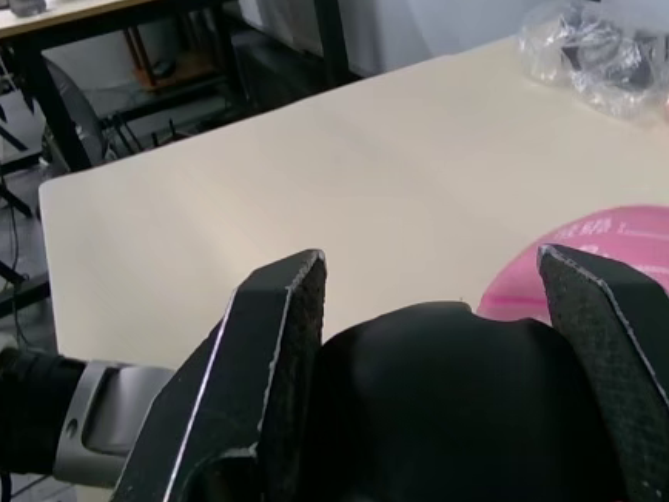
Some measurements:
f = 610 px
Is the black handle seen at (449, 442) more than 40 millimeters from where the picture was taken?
Yes.
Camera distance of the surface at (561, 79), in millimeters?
About 763 millimeters.
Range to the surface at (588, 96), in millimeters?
About 712 millimeters.
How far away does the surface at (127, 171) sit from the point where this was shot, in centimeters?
About 79.0 centimeters.
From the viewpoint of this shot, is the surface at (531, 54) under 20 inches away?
No.
